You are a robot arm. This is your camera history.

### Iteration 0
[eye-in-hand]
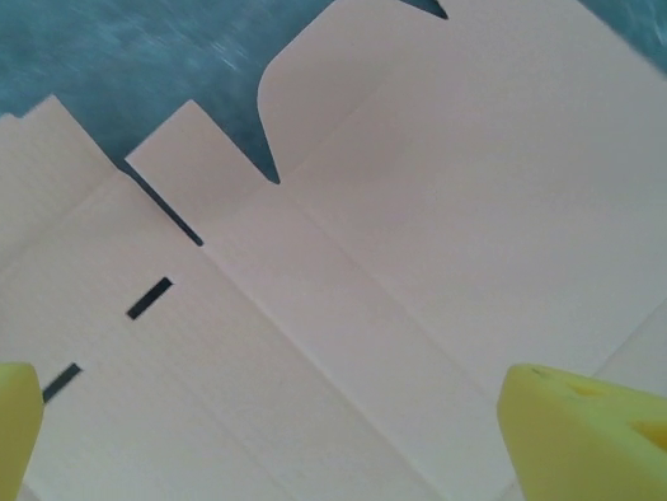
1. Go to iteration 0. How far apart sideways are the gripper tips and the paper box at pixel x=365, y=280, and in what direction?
right 40mm

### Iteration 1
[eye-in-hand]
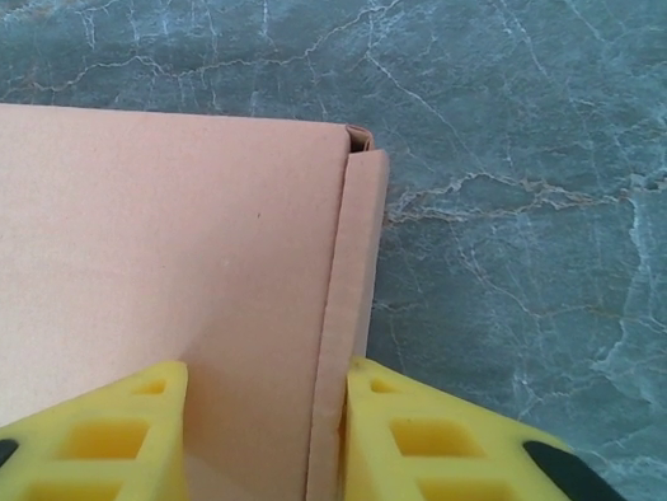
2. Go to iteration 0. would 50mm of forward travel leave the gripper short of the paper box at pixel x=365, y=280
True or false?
true
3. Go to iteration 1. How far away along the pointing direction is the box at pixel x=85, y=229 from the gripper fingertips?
22mm
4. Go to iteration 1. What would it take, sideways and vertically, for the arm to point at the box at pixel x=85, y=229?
left 38mm, up 22mm
